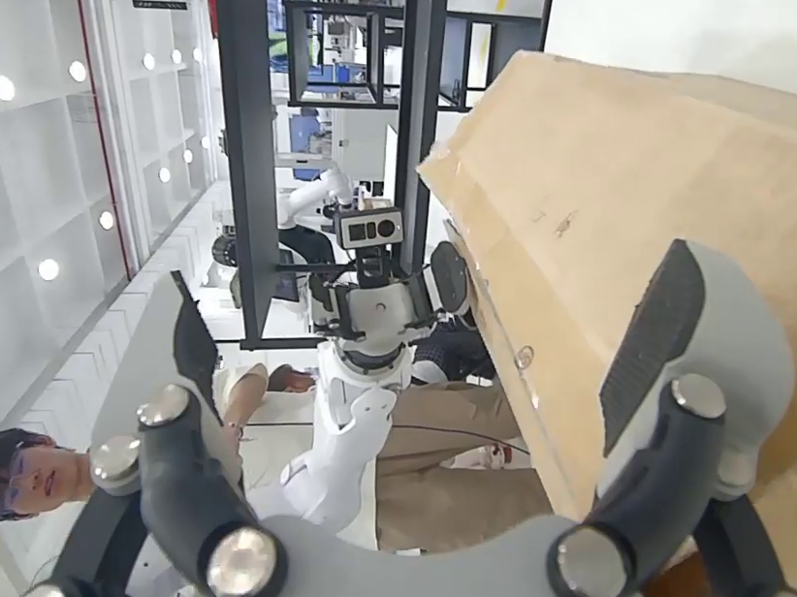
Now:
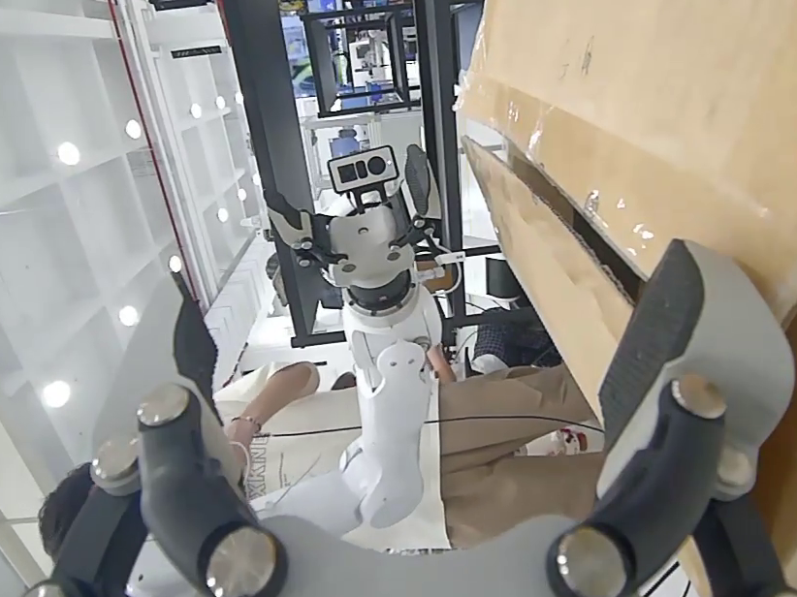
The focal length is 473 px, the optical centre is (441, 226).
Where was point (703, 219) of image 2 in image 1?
hidden
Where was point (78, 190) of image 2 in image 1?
[8, 128]
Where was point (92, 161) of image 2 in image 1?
[28, 99]
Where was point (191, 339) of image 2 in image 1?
on the gripper
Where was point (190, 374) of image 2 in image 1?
on the gripper
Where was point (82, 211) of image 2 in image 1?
[10, 153]
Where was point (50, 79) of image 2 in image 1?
out of view
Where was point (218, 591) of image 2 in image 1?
on the gripper
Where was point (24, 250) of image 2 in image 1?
out of view
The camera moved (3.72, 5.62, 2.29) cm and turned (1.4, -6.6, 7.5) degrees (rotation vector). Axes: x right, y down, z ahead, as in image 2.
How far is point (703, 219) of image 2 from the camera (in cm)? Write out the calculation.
Match in image 1: hidden, so can't triangulate
Estimated depth ≈ 10.6 cm
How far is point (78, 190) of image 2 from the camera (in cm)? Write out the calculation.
Match in image 1: (8, 128)
Lens distortion: too large to triangulate
Estimated depth ≈ 414.7 cm
